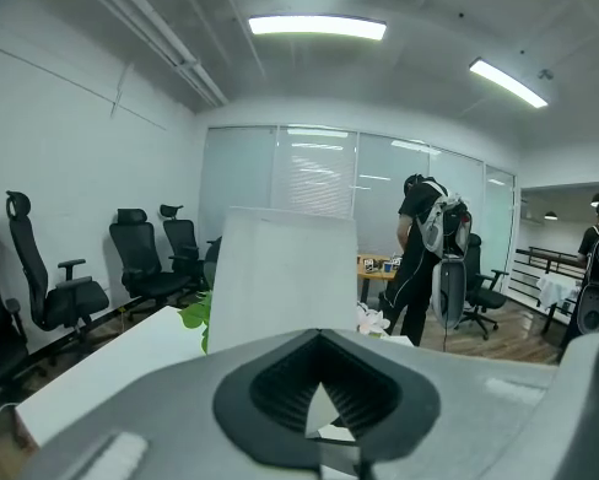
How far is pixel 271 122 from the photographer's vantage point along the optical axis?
7.106ft

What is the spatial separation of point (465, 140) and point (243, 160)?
123.50 inches

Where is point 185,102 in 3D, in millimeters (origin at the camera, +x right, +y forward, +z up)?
(-1538, 1931, 1801)

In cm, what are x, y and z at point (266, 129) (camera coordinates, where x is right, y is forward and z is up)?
(-44.2, 219.4, 143.5)

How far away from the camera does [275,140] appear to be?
220.2 centimetres

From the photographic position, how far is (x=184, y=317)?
14.79 inches

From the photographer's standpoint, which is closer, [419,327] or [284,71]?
[419,327]

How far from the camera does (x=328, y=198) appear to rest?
7.306ft

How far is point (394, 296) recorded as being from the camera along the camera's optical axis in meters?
1.104

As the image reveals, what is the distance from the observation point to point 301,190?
7.380ft

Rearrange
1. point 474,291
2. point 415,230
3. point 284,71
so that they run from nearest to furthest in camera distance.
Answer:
point 415,230, point 474,291, point 284,71

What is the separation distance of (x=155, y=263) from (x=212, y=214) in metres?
1.022

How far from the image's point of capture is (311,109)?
6.831 feet

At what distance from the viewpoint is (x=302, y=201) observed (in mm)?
2265

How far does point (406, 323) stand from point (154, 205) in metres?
2.729

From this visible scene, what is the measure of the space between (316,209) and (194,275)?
1614 mm

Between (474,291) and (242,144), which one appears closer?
(474,291)

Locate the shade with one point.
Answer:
(281, 278)
